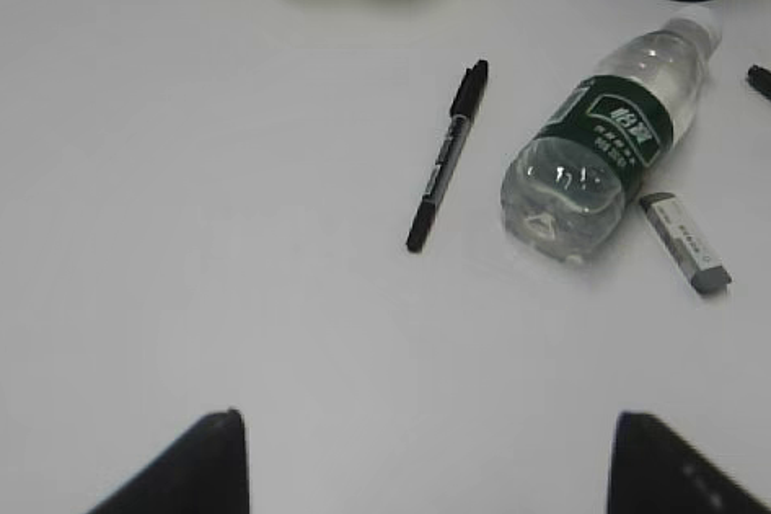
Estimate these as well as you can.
**Do you know how wide the bottle is (centimeters)?**
5.3 cm.

**Checking: how far is the bottle from my camera right now (centimeters)?**
37.8 cm.

**So how far away from us is the glossy black pen located at (471,87) in this picture (centimeters)?**
46.3 cm.

